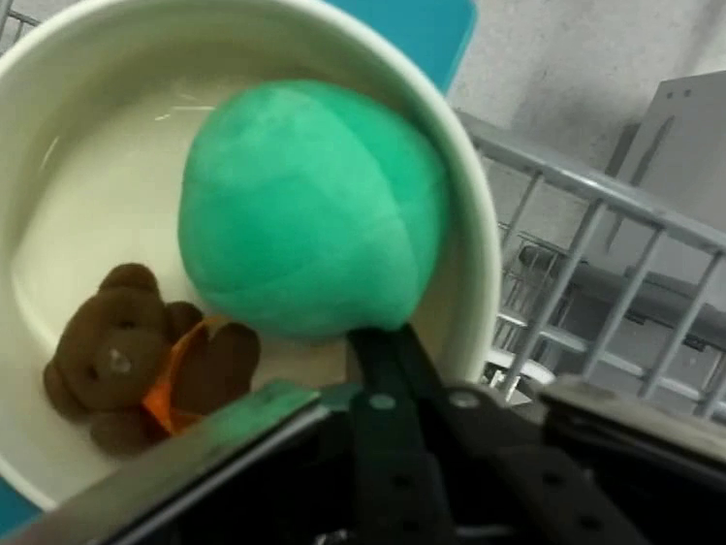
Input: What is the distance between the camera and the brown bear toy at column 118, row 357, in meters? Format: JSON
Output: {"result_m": 0.165}
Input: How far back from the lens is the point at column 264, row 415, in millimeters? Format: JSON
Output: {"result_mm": 120}
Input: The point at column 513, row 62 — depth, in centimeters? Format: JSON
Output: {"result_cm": 93.0}
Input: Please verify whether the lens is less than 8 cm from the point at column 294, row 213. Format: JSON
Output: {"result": false}
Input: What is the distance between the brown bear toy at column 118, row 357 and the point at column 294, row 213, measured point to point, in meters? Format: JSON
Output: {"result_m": 0.059}
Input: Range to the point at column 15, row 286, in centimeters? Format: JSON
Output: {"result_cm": 17.0}
